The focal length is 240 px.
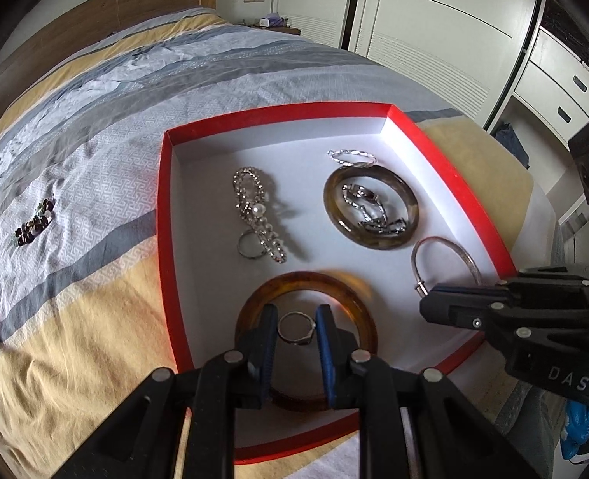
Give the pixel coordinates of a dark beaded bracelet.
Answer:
(34, 224)

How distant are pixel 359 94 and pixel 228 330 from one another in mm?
311

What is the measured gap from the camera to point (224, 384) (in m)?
0.06

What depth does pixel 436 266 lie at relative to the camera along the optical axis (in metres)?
0.15

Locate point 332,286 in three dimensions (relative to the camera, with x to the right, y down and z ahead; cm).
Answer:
(2.1, 2.6, 13.0)

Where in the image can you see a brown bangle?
[372,242]

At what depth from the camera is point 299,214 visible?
161 millimetres

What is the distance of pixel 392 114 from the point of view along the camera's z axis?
0.20 meters

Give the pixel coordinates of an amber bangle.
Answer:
(257,298)

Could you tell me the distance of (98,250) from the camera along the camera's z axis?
0.13 metres

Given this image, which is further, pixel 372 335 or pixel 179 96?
pixel 179 96

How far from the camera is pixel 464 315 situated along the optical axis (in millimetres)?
94

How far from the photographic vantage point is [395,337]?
12.2 centimetres

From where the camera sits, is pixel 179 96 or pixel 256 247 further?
pixel 179 96

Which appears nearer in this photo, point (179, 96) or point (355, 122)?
point (355, 122)

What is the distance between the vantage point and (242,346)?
3.24 inches

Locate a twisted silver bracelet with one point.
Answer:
(350, 158)

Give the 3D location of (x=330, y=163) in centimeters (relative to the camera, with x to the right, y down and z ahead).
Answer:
(3.0, -6.3, 19.0)

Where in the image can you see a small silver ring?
(296, 328)

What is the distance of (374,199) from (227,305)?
118 millimetres

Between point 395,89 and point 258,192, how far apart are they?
1.065 ft

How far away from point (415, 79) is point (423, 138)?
42.87 inches

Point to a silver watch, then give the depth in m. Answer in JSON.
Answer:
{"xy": [372, 210], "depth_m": 0.164}
